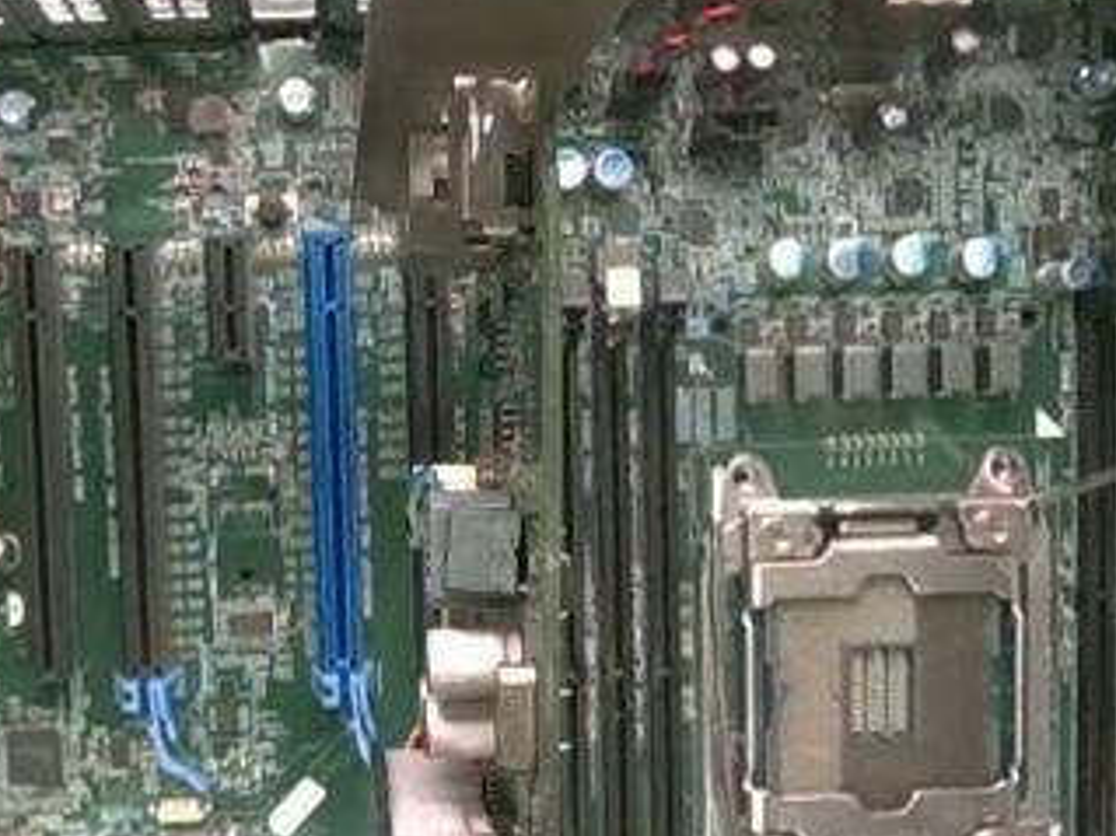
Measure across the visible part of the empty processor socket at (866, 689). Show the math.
Actual size: about 7.6 cm
Edges: (701, 694), (1047, 684)
Size in pixels = sqrt((1047 - 701)^2 + (694 - 684)^2) = 346 px
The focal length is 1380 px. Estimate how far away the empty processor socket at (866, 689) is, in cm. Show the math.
Distance from the camera = focal length * actual size / size in pixels = 1380 * 7.6 / 346 = 30.3 cm
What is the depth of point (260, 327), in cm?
29.0
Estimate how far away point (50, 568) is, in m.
0.288
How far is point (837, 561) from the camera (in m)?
0.291
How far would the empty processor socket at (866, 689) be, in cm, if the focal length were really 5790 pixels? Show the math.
Distance from the camera = focal length * actual size / size in pixels = 5790 * 7.6 / 346 = 127.2 cm
